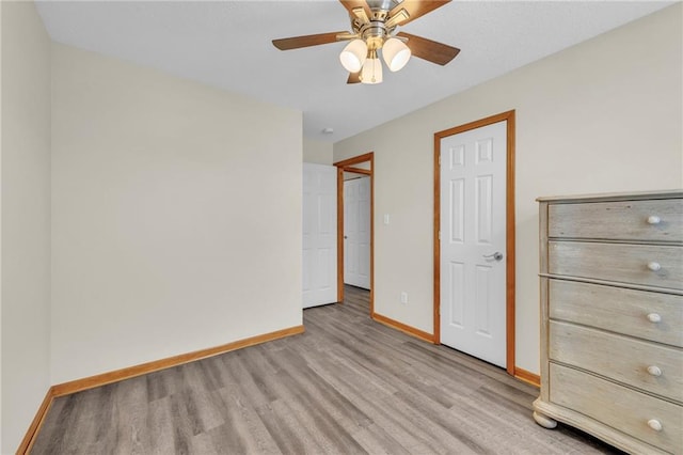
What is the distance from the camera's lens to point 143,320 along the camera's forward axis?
237 cm

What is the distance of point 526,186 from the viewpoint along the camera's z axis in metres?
2.27

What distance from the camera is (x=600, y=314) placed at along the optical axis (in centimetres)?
154

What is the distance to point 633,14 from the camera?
1718 millimetres

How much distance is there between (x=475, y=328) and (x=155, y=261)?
2821 mm

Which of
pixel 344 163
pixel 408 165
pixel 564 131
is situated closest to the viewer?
pixel 564 131

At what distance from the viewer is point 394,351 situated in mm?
2758

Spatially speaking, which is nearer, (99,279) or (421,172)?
(99,279)

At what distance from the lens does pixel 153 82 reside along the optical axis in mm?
2412

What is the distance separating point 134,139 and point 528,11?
2846mm

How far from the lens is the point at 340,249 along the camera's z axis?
443 centimetres

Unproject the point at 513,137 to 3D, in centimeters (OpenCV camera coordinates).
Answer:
(137, -72, 234)

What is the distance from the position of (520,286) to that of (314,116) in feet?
8.86

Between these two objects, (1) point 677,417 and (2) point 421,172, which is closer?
(1) point 677,417

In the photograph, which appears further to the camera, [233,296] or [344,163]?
[344,163]

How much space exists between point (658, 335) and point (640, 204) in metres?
0.62

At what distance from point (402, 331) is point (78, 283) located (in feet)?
9.60

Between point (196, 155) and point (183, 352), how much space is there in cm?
173

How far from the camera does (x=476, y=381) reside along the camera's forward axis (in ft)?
7.36

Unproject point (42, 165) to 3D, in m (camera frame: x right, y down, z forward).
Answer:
(-1.89, -0.39, 1.85)

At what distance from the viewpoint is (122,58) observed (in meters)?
2.25

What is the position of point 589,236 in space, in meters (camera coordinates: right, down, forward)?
(1.33, 0.05, 1.57)

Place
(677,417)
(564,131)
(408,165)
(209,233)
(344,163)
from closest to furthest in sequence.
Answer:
(677,417) < (564,131) < (209,233) < (408,165) < (344,163)
